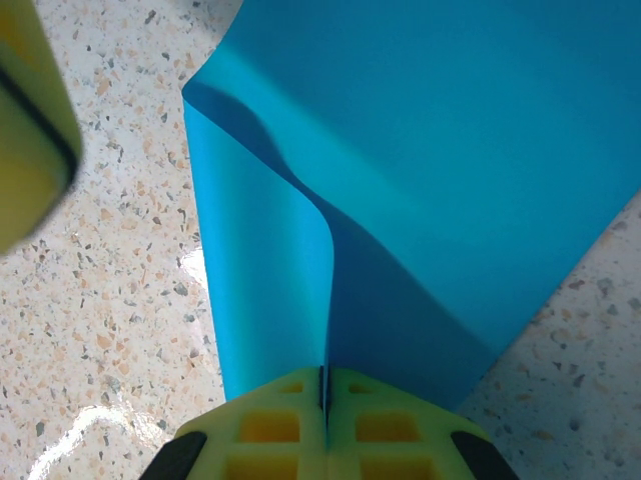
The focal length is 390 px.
Guess how far the speckled tabletop at (90, 300) is from the lens. A rough figure will do. That's 119 mm.
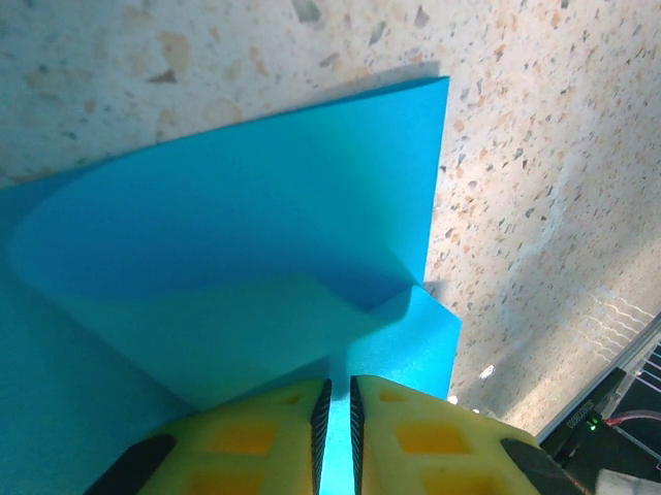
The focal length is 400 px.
Guess how far the blue sheet at (237, 207) is from the lens. A rough figure will do. That's 56 mm.
